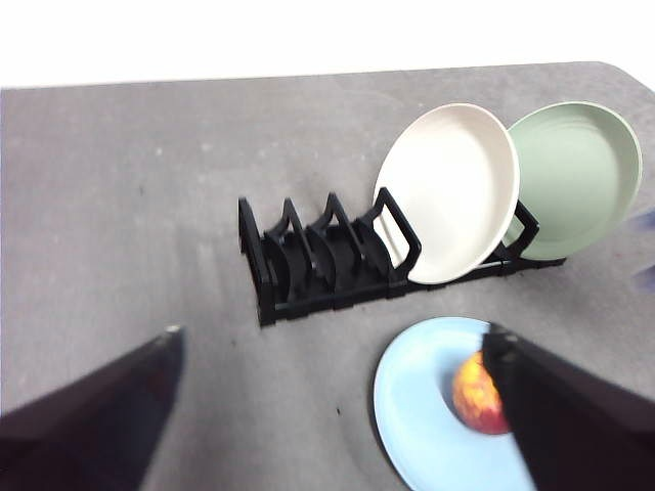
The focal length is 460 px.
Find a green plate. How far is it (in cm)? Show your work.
Location: (578, 152)
Edges: (571, 103), (585, 245)
Span in pixels = sqrt((585 - 571)^2 + (245 - 103)^2) = 143 px
Actual span ≈ 17.8 cm
Depth = focal length * actual span / span in pixels = 460 * 17.8 / 143 = 57.3 cm
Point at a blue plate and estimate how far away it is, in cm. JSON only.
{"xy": [437, 454], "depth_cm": 41.4}
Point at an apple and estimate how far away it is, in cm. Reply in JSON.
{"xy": [476, 399], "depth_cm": 40.9}
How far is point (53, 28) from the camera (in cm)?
68.6
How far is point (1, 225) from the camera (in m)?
0.537
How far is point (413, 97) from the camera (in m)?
0.859
